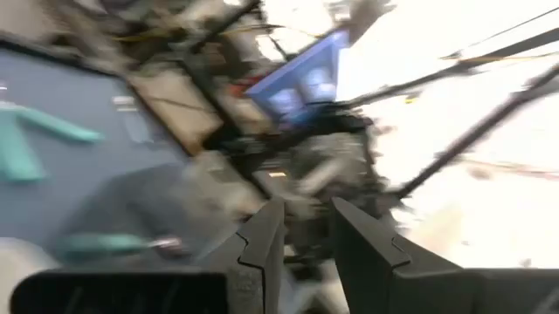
Operator: Estimate the camera's range to the surface at (61,206). Measure in cm.
Robot: Approximately 31.6 centimeters.
Operator: Give an estimate of the distance between the surface at (413,37) and the surface at (61,206). Measure in cm.
Robot: Approximately 347.6 centimeters.
Operator: From this vantage point, how far off is the surface at (501,156)? Measure in cm.
Robot: Approximately 303.1 centimeters.
Operator: What depth does the camera see the surface at (237,119) at? Measure in cm.
Robot: Approximately 113.0 centimeters.
Operator: Where along the depth axis is the surface at (413,37), counting from the camera? Measure in cm.
Robot: Approximately 303.3 centimeters.
